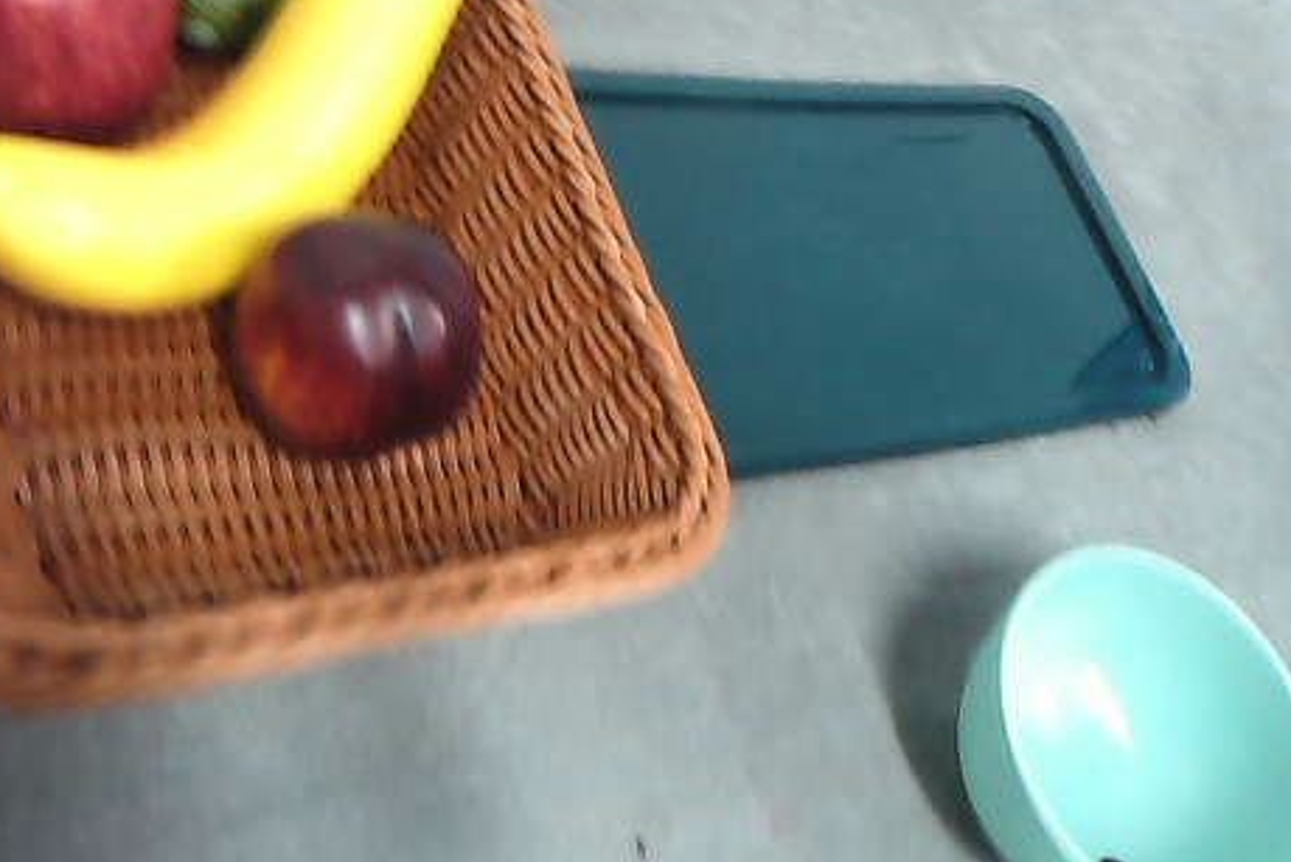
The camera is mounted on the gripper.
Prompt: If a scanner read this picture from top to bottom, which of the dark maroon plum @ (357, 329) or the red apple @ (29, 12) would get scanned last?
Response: The dark maroon plum

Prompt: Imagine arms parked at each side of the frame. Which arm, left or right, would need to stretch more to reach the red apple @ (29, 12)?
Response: Right

